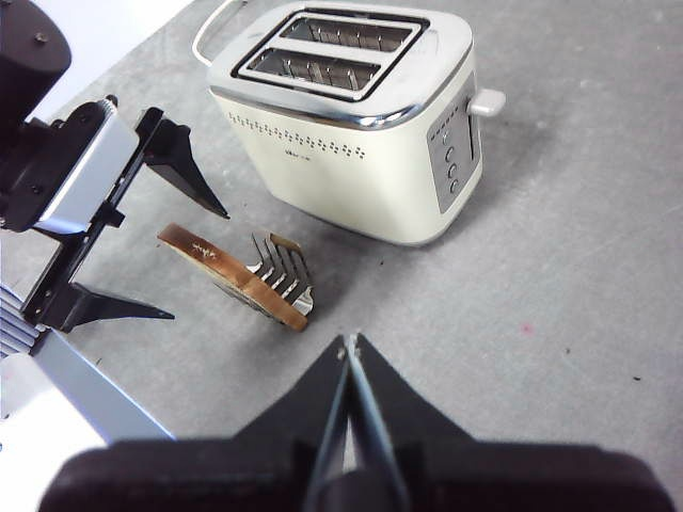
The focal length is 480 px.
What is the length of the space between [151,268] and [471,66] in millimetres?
429

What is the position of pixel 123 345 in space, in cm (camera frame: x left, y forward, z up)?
(25.0, 53.2, -10.0)

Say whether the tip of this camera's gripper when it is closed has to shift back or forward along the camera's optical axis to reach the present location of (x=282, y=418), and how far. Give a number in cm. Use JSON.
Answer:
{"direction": "back", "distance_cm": 3.8}

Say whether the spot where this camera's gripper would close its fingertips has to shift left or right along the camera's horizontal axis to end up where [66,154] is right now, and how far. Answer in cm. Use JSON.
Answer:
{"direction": "left", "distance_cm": 15.9}

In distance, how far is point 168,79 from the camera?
0.850 metres

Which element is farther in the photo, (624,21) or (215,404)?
(624,21)

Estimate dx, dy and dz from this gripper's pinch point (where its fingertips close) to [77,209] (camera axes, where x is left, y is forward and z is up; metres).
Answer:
(0.155, 0.150, 0.055)

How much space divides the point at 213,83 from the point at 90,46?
61.2 centimetres

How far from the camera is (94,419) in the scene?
488 mm

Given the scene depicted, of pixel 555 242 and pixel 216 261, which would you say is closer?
pixel 216 261

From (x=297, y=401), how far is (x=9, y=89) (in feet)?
0.806

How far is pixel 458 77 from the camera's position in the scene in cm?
39.1

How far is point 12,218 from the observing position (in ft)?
0.858

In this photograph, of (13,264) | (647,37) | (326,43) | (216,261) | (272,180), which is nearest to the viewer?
(216,261)

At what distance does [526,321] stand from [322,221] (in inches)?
9.91

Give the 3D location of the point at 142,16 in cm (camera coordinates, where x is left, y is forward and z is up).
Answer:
(40.5, 94.2, 46.5)

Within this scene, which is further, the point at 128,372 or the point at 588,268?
the point at 128,372

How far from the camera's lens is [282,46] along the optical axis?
460mm

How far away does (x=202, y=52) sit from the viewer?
2.871 ft

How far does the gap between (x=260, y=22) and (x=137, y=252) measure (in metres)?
0.318

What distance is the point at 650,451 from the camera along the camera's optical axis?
13.66 inches

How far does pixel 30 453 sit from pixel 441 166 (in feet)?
1.612

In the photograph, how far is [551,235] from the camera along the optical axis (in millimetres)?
471

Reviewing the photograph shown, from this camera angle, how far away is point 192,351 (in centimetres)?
50.4

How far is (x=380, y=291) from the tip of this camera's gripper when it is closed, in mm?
364

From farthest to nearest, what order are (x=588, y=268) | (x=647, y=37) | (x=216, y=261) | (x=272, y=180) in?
(x=647, y=37), (x=272, y=180), (x=588, y=268), (x=216, y=261)

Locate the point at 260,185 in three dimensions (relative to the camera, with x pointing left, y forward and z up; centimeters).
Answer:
(11.6, 62.7, 9.1)
